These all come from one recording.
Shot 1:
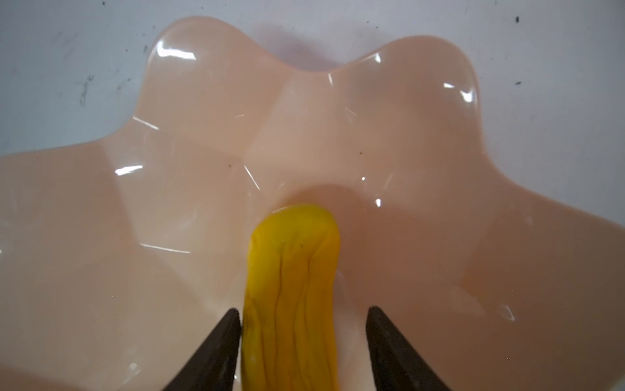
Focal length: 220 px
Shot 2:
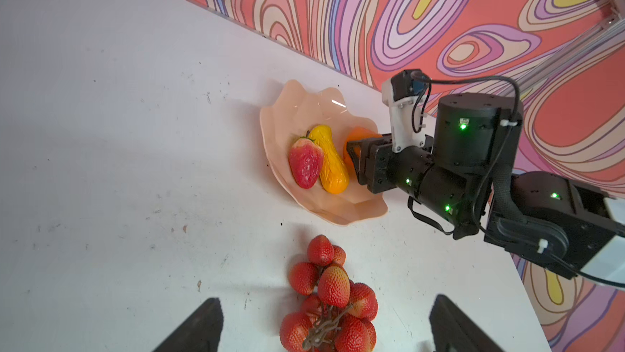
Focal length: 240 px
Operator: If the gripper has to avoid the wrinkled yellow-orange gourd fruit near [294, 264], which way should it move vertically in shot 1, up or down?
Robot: down
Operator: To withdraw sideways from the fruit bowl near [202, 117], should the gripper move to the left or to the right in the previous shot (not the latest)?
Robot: right
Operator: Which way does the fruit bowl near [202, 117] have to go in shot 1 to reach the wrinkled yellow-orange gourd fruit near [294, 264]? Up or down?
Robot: down
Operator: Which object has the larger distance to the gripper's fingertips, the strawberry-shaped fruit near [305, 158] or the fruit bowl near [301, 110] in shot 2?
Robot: fruit bowl
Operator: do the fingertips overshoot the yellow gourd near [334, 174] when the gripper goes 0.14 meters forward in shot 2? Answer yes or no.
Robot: no
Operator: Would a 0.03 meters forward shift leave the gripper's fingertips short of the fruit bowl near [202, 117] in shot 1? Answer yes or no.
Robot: yes
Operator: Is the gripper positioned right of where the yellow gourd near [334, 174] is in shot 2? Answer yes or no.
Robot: no
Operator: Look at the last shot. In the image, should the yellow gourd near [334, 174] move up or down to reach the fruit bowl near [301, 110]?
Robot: up
